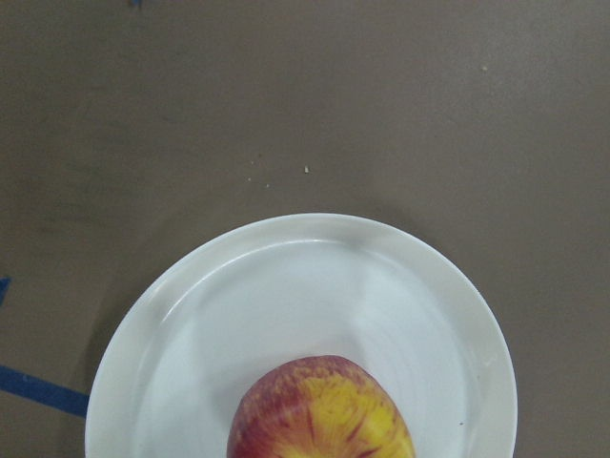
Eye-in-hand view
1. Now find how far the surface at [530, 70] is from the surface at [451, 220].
Approx. 8.5 cm
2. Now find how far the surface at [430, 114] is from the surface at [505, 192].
Approx. 5.3 cm
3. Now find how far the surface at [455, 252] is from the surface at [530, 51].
Approx. 10.6 cm
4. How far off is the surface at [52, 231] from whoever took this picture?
Approx. 18.6 cm
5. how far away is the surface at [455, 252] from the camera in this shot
Approx. 21.4 cm
